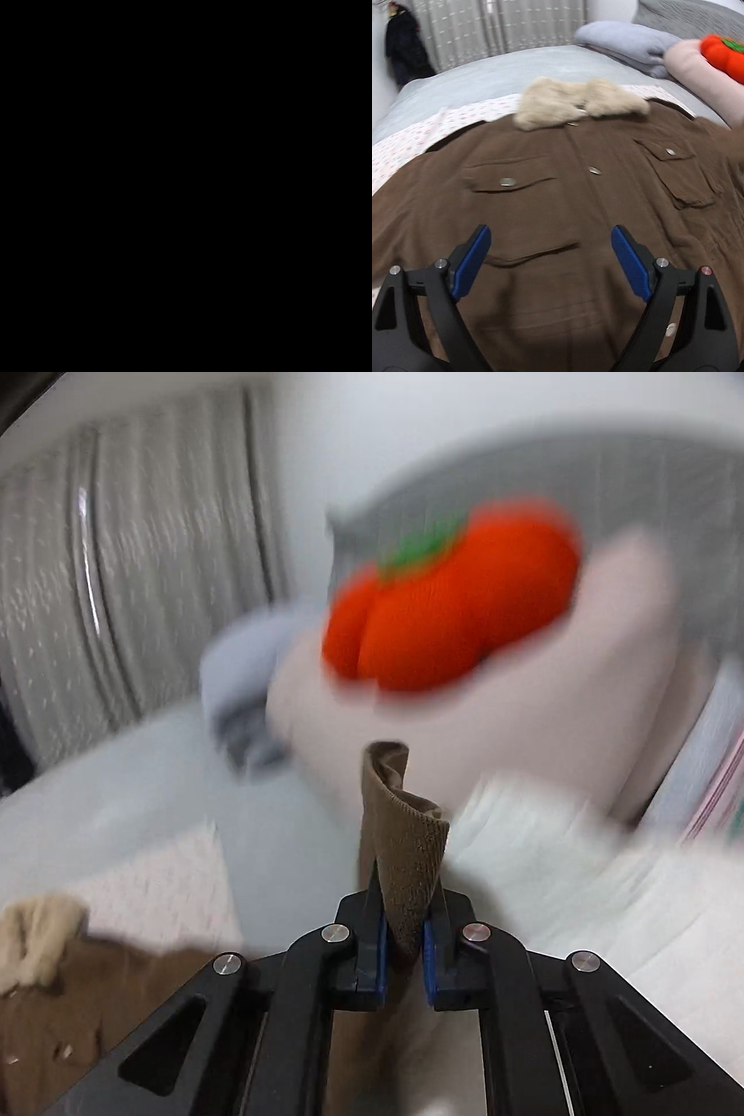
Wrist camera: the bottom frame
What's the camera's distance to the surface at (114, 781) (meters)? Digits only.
0.739

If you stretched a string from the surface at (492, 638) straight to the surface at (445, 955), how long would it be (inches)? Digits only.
11.9

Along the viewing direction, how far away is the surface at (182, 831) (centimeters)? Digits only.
51.2

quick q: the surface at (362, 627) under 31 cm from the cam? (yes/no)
no

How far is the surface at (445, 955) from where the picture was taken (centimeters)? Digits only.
7.1

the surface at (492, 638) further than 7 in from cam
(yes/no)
yes

